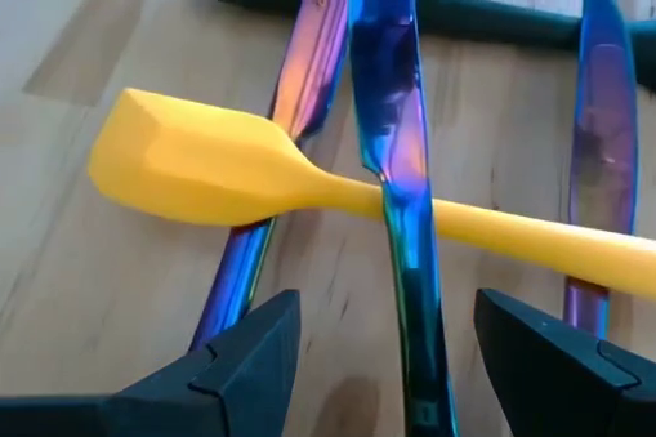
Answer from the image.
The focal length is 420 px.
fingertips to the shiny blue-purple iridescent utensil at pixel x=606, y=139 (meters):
0.092
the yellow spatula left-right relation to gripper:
left
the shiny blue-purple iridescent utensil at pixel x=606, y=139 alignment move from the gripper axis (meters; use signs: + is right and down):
[0.072, -0.036]
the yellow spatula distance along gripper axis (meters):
0.023
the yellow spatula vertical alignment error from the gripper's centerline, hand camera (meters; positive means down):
-0.033
